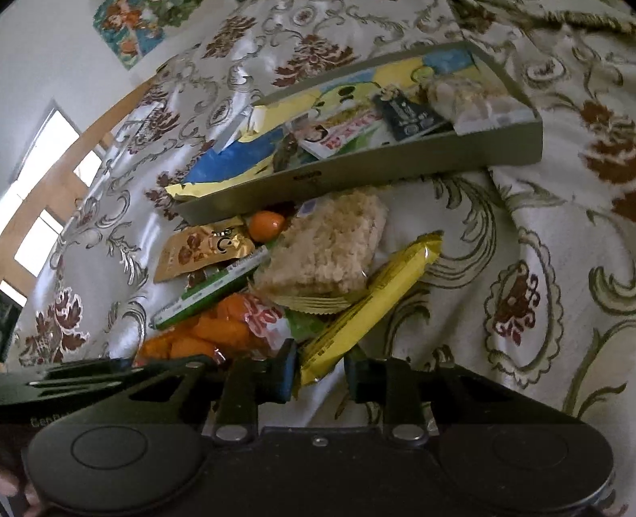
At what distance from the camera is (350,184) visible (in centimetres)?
23.1

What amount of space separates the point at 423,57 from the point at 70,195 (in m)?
0.738

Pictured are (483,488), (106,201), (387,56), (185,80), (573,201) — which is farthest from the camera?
(185,80)

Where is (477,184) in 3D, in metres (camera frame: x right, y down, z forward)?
(0.117, -0.056, 0.195)

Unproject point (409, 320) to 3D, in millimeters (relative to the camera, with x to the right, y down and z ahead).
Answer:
(54, 36, 169)

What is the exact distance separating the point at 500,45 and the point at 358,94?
0.717 ft

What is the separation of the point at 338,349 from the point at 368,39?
57.0cm

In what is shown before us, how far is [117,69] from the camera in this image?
2.972 feet

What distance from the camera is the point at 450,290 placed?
168 millimetres

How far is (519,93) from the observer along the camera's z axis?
175mm

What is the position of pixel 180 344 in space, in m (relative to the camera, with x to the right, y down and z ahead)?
(-0.087, 0.053, 0.170)

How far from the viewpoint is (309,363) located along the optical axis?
12.4 centimetres

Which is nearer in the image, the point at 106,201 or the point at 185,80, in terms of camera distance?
the point at 106,201

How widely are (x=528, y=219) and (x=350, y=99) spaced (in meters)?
0.298

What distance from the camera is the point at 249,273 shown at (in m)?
0.233

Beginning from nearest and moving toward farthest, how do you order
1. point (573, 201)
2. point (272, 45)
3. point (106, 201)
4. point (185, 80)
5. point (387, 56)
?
1. point (573, 201)
2. point (387, 56)
3. point (106, 201)
4. point (272, 45)
5. point (185, 80)

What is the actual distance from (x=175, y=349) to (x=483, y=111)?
0.252 meters

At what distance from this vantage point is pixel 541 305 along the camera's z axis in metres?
0.117

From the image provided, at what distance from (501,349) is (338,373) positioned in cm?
9.0

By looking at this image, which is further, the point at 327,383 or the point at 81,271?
the point at 81,271

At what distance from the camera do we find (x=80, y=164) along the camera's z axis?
538 millimetres

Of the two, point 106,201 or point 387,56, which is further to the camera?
point 106,201

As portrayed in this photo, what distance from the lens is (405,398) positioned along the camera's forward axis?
0.066 m
